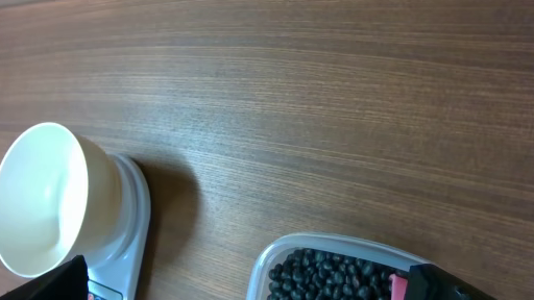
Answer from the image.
In the left-right direction, how far is the scale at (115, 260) from the fingers, in cm? Digits only. Positive means left. Answer: 16.5
Would a 10 cm advance of the TCP along its approach vector fall short of the scale? (yes/no) Answer: Yes
